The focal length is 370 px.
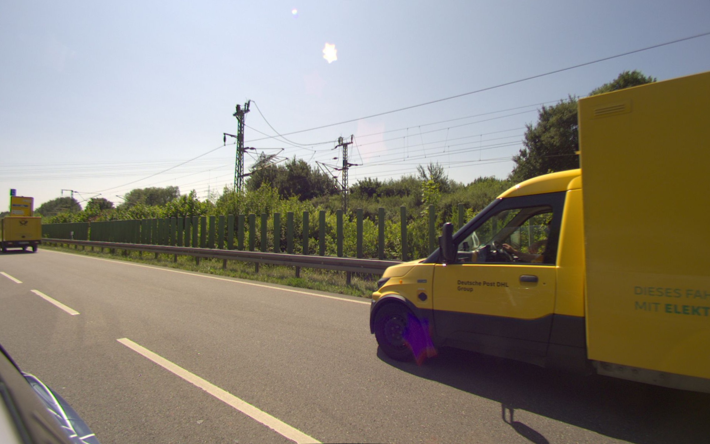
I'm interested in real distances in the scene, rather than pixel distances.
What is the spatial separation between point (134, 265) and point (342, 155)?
87.9 ft

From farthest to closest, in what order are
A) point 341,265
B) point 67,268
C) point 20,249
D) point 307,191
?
point 307,191
point 20,249
point 67,268
point 341,265

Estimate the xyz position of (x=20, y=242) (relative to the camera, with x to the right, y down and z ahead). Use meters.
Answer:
(-19.99, 1.29, 22.43)

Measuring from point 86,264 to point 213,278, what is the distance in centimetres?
921

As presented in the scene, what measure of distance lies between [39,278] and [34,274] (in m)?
1.36

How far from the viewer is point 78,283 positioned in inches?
406

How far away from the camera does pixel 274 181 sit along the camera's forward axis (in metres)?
68.3

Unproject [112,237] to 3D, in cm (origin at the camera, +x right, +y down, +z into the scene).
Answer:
(-1366, 96, 2131)

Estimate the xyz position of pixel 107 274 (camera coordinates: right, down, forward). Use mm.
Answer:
(-8243, 1764, 12544)

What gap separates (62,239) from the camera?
2872cm

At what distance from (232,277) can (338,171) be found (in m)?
29.2

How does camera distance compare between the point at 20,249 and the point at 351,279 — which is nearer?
the point at 351,279

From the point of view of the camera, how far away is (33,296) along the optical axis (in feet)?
27.3

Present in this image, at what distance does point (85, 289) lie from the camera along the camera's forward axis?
9202 mm

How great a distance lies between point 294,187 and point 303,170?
3325 mm

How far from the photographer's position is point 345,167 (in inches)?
1551

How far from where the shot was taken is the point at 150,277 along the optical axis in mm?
11574

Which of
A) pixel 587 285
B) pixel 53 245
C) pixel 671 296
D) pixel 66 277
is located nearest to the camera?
pixel 671 296

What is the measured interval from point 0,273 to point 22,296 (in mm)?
7157

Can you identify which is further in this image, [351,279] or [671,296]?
[351,279]

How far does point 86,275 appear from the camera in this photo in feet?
39.0

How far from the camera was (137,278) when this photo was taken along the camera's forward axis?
11236 mm

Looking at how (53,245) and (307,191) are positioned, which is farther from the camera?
(307,191)
